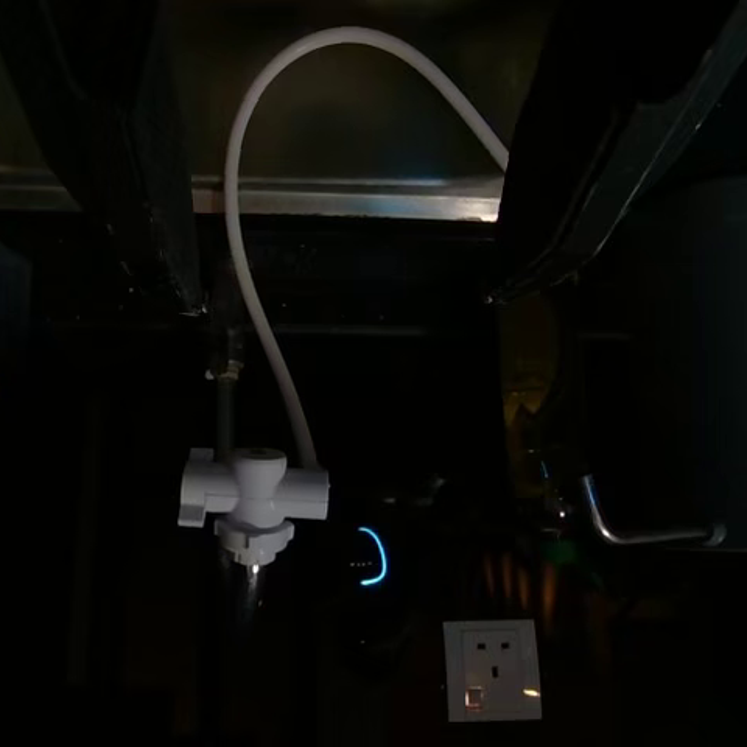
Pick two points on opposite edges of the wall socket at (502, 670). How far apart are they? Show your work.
Actual size: about 8.0 cm
Endpoints: (446, 672), (536, 669)
Apparent size = sqrt((536 - 446)^2 + (672 - 669)^2) = 90 px
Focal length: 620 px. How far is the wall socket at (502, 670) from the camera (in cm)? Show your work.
Depth = focal length * actual size / apparent size = 620 * 8.0 / 90 = 55.1 cm
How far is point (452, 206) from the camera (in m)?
0.498
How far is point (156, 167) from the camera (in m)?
0.074
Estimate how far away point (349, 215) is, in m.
0.504
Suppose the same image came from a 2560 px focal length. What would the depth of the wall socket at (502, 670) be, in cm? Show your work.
Depth = focal length * actual size / apparent size = 2560 * 8.0 / 90 = 227.6 cm
